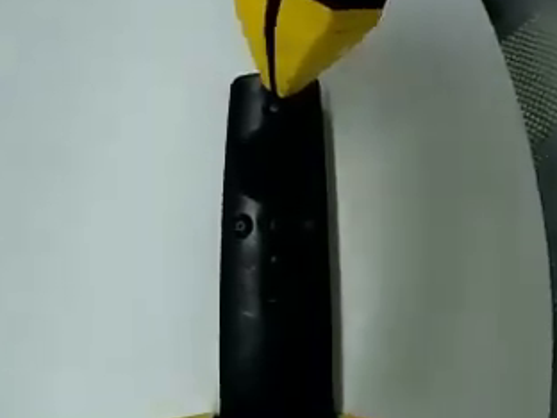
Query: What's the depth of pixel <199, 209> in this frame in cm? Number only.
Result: 14.8
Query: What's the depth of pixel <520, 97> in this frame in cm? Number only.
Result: 18.5
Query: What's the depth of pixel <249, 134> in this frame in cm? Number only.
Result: 14.3
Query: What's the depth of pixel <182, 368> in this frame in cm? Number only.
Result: 12.8
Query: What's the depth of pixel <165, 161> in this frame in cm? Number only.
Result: 15.5
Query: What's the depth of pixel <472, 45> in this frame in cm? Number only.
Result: 17.8
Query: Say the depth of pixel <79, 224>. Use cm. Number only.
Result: 14.6
